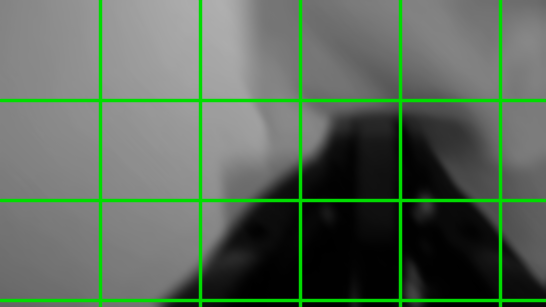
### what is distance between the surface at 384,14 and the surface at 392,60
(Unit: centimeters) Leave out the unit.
1.0

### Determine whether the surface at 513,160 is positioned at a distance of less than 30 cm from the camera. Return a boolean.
True

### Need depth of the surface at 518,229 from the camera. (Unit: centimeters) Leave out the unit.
12.0

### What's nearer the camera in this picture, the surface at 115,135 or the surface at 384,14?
surface at 384,14

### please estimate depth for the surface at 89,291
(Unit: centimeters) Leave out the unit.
17.5

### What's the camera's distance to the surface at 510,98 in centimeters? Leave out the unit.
11.2

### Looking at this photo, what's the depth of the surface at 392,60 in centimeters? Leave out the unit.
11.5

